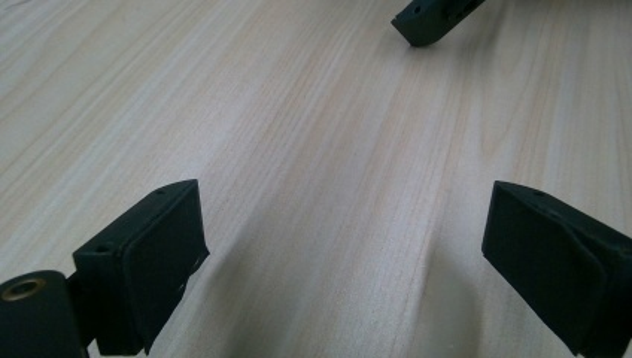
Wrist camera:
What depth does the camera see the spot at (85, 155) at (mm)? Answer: 124mm
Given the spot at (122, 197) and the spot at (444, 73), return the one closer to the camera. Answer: The spot at (122, 197)
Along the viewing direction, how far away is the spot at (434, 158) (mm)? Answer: 129mm
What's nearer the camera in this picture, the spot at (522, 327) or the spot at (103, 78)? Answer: The spot at (522, 327)
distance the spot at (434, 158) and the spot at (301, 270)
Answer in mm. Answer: 68mm
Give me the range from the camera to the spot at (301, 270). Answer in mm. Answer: 107mm
